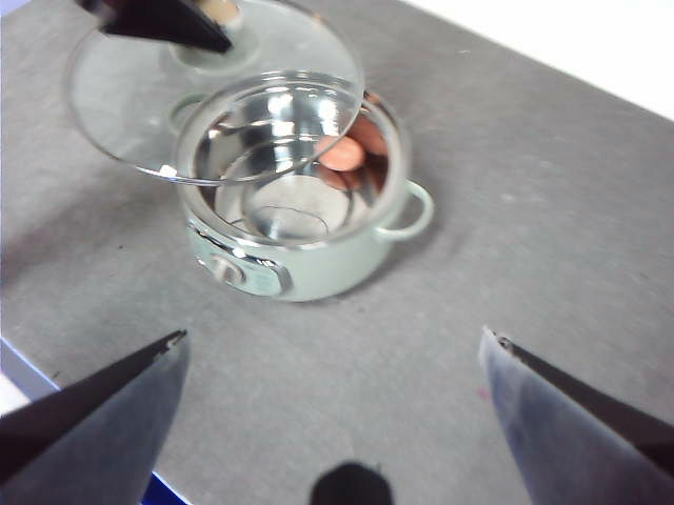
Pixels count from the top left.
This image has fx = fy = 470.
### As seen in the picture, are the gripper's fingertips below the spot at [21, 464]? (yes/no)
No

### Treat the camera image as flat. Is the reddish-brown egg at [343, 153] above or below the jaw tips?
Above

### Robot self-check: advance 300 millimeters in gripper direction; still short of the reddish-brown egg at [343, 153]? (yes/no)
Yes

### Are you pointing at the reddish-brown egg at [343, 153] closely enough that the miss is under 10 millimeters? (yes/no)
No

